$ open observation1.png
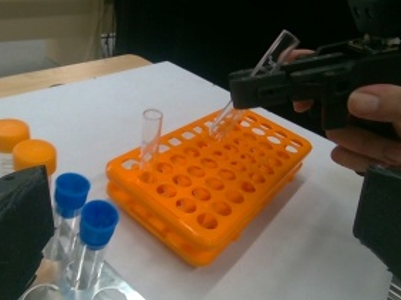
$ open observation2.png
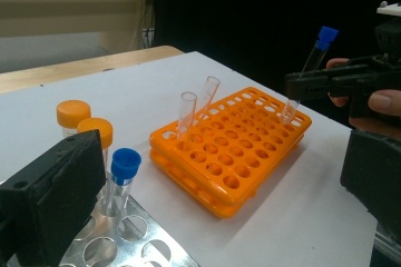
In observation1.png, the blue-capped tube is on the left.
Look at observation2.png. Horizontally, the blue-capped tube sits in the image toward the right.
